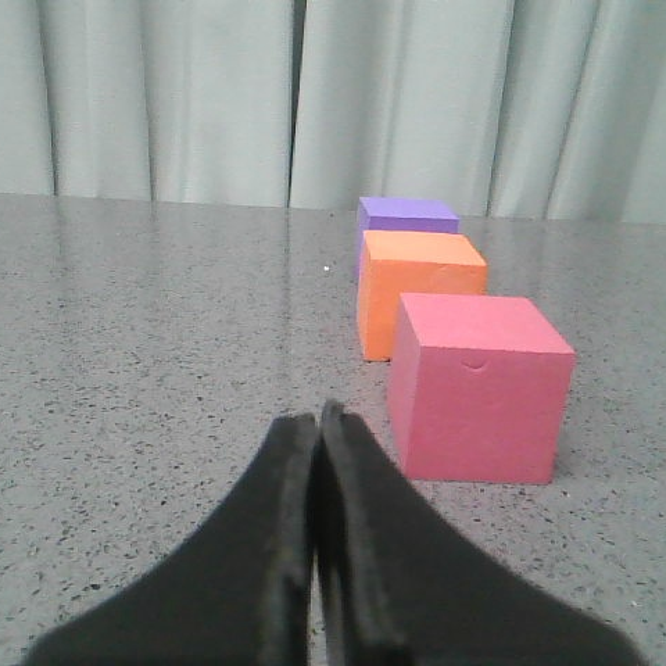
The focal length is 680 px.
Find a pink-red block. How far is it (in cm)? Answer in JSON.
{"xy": [479, 375], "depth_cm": 26.1}
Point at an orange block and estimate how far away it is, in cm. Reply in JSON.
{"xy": [403, 262], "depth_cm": 36.1}
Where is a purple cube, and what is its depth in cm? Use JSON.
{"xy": [385, 214], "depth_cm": 45.6}
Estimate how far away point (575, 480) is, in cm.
28.4
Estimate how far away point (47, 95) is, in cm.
67.9
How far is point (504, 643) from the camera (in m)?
0.059
